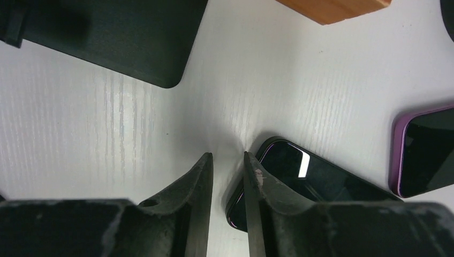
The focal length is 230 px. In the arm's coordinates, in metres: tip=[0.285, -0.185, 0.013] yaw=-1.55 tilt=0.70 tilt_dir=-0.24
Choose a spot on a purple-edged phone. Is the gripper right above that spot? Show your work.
Purple-edged phone: pixel (421, 174)
Going straight down, the gripper lands at: (226, 155)
Error right in the picture ≈ 0.158 m
Error up in the picture ≈ -0.026 m
Picture right, in the arm's axes = (cos(yaw), sin(yaw)) = (cos(-1.55), sin(-1.55)) = (0.021, -1.000)
Picture up, in the arm's axes = (-sin(yaw), cos(yaw)) = (1.000, 0.021)
Move = error right × picture right + error up × picture up = 0.158 × (0.021, -1.000) + (-0.026) × (1.000, 0.021) = (-0.023, -0.159) m
Goal = tip + move = (0.285, -0.185) + (-0.023, -0.159) = (0.262, -0.344) m
Length of the move = √((-0.023)² + (-0.159)²) = 0.161 m
Lined up (within 0.02 m)? 0.161 ≥ 0.02, so no
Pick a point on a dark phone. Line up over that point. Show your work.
Dark phone: pixel (317, 179)
Going straight down, the gripper lands at: (226, 155)
Error right in the picture ≈ 0.066 m
Error up in the picture ≈ -0.022 m
Picture right, in the arm's axes = (cos(yaw), sin(yaw)) = (cos(-1.55), sin(-1.55)) = (0.021, -1.000)
Picture up, in the arm's axes = (-sin(yaw), cos(yaw)) = (1.000, 0.021)
Move = error right × picture right + error up × picture up = 0.066 × (0.021, -1.000) + (-0.022) × (1.000, 0.021) = (-0.021, -0.066) m
Goal = tip + move = (0.285, -0.185) + (-0.021, -0.066) = (0.264, -0.251) m
Length of the move = √((-0.021)² + (-0.066)²) = 0.069 m
Lined up before moving (within 0.02 m)? 0.069 ≥ 0.02, so no
